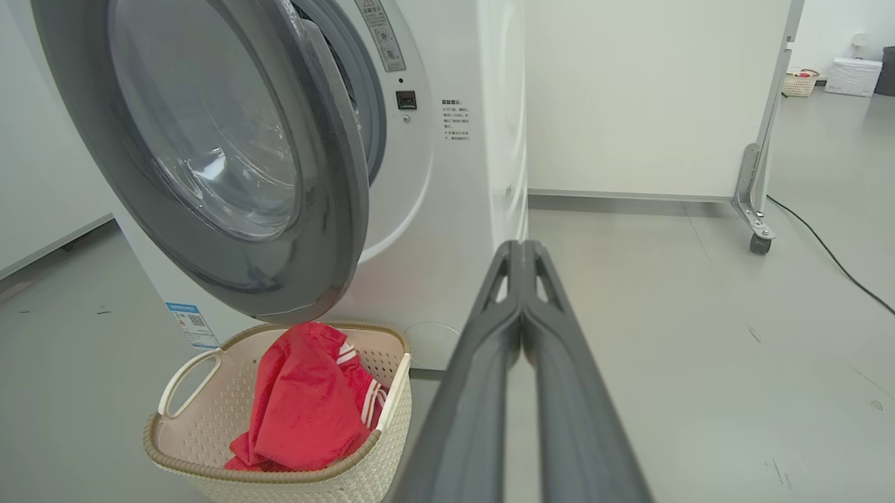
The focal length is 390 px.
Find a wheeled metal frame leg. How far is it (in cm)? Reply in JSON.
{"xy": [762, 237], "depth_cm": 94.5}
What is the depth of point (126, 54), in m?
0.450
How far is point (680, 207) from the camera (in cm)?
120.8
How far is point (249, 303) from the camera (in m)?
0.478
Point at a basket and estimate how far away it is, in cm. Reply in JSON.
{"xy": [190, 434], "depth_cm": 48.0}
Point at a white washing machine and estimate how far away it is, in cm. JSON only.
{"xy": [288, 64], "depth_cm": 27.0}
